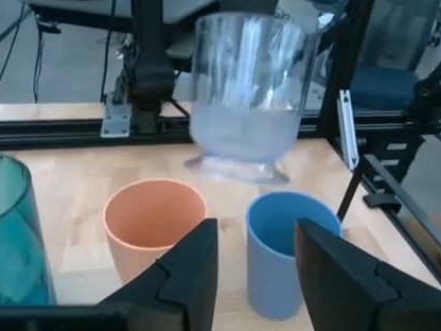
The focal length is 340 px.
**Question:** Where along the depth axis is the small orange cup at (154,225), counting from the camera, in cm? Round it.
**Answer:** Approx. 30 centimeters.

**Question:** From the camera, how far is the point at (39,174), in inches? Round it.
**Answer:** Approx. 22 inches.

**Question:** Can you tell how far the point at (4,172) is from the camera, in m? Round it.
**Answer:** Approx. 0.26 meters.

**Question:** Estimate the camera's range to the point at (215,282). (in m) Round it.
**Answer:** Approx. 0.09 meters.

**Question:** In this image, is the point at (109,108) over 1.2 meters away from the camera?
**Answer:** No.

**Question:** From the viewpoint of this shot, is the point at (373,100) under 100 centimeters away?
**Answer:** No.

